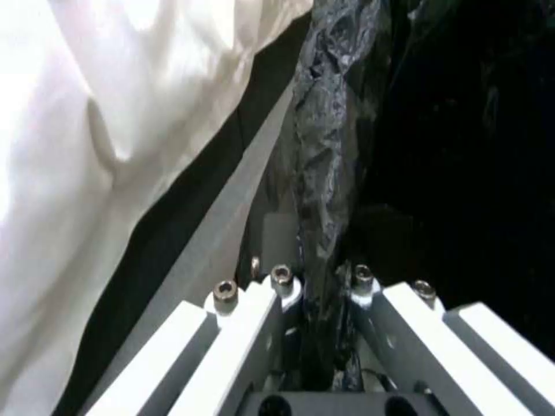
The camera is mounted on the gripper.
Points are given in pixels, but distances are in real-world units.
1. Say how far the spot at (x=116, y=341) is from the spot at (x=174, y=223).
106 millimeters
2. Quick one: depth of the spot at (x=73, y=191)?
145 millimeters
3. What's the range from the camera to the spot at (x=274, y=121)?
563 millimeters
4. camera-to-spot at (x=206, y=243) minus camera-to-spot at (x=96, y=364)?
122 millimeters
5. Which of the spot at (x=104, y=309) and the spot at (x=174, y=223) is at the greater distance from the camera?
The spot at (x=174, y=223)
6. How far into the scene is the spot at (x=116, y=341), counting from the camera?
265 millimeters
